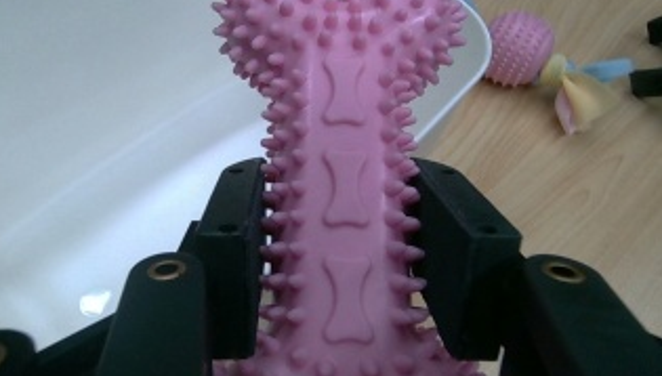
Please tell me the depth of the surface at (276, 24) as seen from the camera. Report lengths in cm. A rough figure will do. Approx. 9 centimetres.
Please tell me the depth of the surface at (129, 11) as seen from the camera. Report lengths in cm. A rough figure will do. Approx. 25 centimetres.
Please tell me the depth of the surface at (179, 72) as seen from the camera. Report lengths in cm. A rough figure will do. Approx. 31 centimetres.
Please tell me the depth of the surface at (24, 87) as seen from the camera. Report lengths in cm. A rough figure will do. Approx. 23 centimetres.
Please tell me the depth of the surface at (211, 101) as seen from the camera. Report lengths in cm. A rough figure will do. Approx. 33 centimetres.
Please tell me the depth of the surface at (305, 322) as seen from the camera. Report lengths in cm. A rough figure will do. Approx. 7 centimetres.
